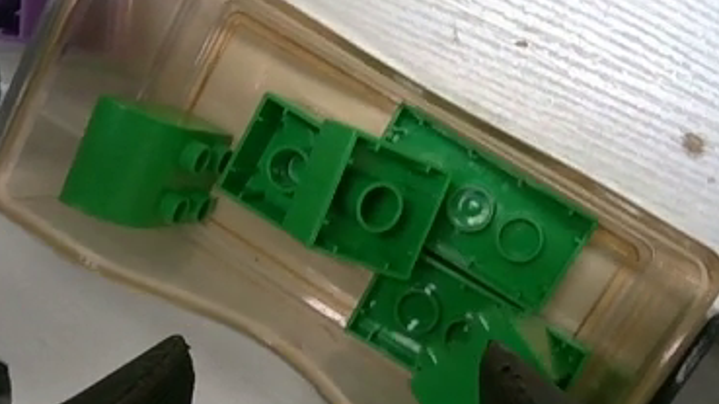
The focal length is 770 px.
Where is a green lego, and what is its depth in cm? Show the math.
Position in the image: (367, 203)
Endpoints: (305, 176), (430, 230)
Span in the image = √((430 - 305)² + (230 - 176)²) = 136 px
True span ≈ 3.6 cm
Distance = focal length · true span / span in the image = 770 · 3.6 / 136 = 20.4 cm
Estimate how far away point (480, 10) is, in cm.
22.1
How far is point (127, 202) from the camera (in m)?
0.206
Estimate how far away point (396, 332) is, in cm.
22.9
